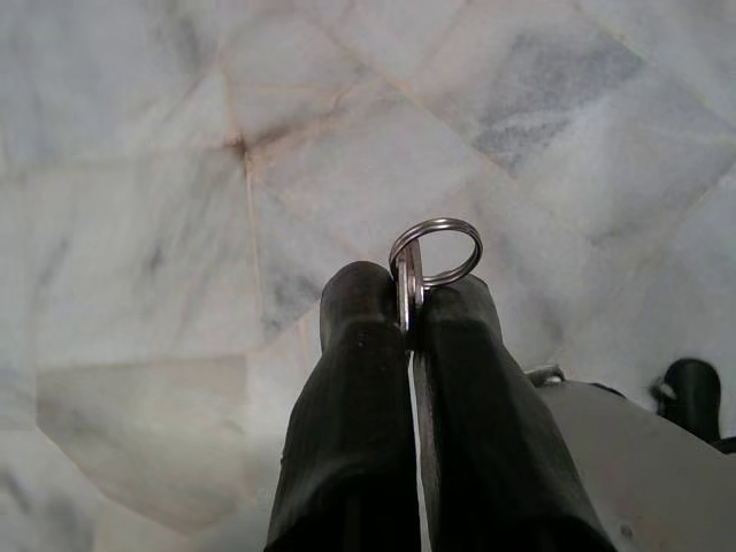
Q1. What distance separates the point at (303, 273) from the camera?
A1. approximately 28.1 in

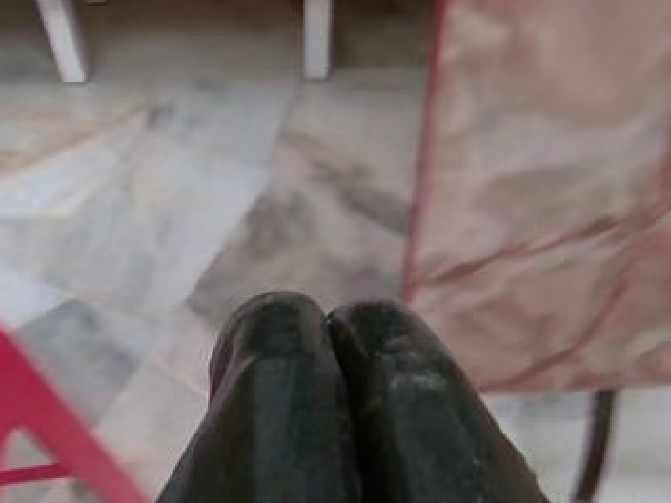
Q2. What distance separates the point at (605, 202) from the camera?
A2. approximately 19.4 in

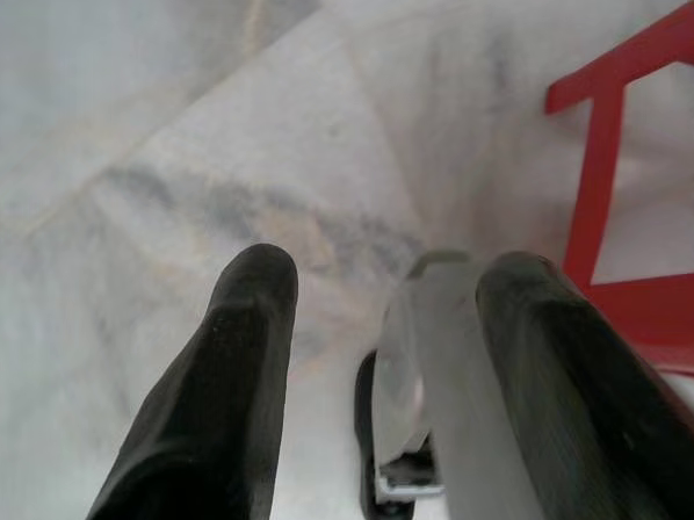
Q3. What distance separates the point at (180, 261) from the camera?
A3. approximately 22.5 in

